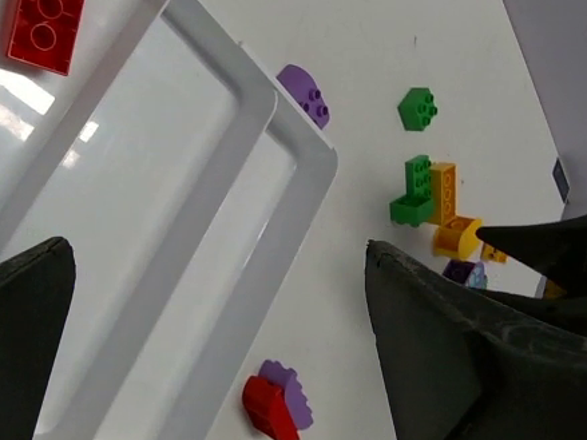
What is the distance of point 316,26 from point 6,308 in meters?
0.375

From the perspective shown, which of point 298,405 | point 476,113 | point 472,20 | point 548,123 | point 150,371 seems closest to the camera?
point 150,371

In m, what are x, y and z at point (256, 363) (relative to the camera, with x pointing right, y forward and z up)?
(-0.032, 0.444, -0.119)

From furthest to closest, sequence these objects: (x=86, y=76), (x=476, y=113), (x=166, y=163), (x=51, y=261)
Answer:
(x=476, y=113), (x=166, y=163), (x=86, y=76), (x=51, y=261)

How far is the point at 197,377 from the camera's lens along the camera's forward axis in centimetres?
38.2

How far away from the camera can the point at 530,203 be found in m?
0.860

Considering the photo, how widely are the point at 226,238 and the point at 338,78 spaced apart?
0.580 ft

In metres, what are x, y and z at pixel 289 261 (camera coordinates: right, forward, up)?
(-0.004, 0.393, -0.030)

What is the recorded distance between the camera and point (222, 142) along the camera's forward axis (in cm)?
36.4

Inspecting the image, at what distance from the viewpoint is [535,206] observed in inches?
34.67

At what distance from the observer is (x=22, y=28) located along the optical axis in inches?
9.39

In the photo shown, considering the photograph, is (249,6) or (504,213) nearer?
(249,6)

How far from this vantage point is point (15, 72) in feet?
0.842

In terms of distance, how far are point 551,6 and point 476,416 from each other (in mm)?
695

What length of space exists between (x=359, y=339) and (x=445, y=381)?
46.9 cm

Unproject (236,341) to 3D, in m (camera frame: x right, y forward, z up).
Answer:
(-0.042, 0.383, -0.088)

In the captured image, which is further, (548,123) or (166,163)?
(548,123)

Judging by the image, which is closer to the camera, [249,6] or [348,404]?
[249,6]

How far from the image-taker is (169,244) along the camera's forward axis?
0.341 metres

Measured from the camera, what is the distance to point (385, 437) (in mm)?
625

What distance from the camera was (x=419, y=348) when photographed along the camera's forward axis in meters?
0.109

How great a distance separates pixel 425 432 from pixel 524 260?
462mm

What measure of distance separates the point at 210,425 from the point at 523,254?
13.18 inches
